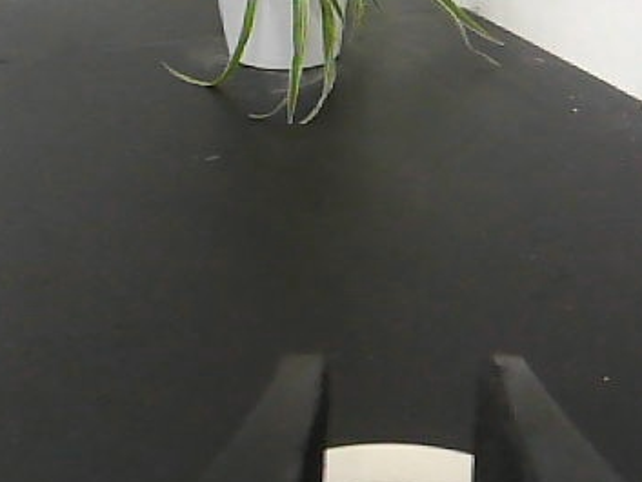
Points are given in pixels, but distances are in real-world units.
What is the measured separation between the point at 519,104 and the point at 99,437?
62.2 centimetres

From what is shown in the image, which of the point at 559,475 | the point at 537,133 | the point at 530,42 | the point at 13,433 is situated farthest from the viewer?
the point at 530,42

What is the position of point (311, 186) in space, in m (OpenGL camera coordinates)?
(-0.008, 0.050, -0.824)

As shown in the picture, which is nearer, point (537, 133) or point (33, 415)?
point (33, 415)

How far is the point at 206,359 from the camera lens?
24.18 inches

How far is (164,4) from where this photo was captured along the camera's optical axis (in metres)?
1.30

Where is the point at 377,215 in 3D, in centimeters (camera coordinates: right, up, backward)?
(4.9, 2.2, -77.7)

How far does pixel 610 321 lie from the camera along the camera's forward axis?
0.64 m

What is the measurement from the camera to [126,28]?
47.73 inches

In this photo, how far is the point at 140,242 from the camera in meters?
0.74

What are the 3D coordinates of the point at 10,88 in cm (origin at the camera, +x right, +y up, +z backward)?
(-34.2, 17.0, -103.3)

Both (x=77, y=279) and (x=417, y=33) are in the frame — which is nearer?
(x=77, y=279)

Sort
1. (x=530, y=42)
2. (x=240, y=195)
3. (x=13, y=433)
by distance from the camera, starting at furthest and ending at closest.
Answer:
1. (x=530, y=42)
2. (x=240, y=195)
3. (x=13, y=433)

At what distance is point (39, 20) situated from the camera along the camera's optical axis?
1238 mm

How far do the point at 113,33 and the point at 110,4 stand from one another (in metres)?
0.13

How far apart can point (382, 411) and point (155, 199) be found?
13.21 inches

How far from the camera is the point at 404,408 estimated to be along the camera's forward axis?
56.7 cm

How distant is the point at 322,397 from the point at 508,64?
3.407 feet

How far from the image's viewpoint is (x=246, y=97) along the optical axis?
39.66 inches

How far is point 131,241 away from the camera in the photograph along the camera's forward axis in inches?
29.46

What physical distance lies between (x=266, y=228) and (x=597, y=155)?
348 mm

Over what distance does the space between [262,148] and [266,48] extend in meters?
0.22

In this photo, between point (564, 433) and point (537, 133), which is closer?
point (564, 433)
